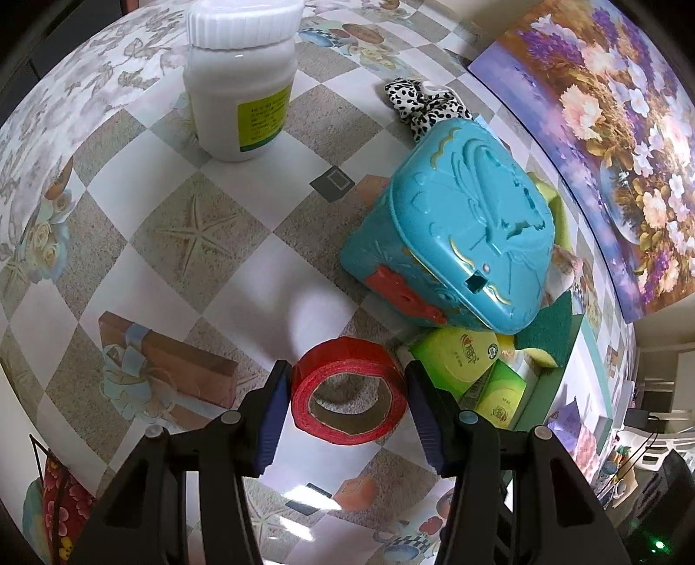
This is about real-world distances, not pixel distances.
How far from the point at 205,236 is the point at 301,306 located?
0.227ft

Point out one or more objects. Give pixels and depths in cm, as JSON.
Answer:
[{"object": "red tape roll", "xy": [347, 391], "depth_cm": 15.0}]

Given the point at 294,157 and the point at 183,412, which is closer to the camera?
the point at 183,412

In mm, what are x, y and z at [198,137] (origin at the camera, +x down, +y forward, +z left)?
(-98, 123, 90)

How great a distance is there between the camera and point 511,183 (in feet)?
0.29

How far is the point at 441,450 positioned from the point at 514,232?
0.267 ft

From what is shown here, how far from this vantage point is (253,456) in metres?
0.06

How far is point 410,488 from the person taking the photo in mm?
155

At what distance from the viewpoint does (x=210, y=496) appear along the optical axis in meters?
0.04

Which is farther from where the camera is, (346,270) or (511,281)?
(346,270)

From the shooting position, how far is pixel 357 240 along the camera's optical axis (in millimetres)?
123

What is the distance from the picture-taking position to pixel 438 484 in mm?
163

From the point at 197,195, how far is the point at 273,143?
61 millimetres

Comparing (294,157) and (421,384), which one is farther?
(294,157)

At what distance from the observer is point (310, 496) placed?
13.4 centimetres

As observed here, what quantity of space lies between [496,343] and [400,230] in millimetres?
127

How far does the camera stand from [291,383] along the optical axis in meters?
0.11

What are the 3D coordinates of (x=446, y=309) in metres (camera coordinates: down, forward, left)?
(0.005, 0.108, -0.042)
